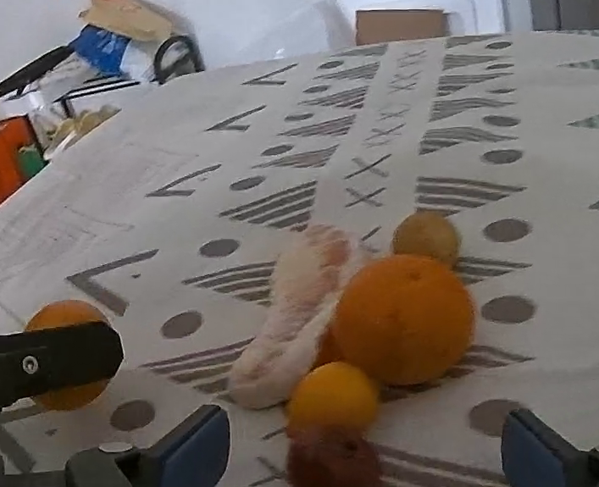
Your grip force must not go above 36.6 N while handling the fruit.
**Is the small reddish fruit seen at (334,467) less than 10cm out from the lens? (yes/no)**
No.

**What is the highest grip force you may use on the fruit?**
36.6 N

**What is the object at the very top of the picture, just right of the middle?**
A brown cardboard box

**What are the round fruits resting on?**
They are resting on a pale cloth with a dark geometric pattern.

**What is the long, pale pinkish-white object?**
It looks like a peeled segment of citrus fruit, such as pomelo.

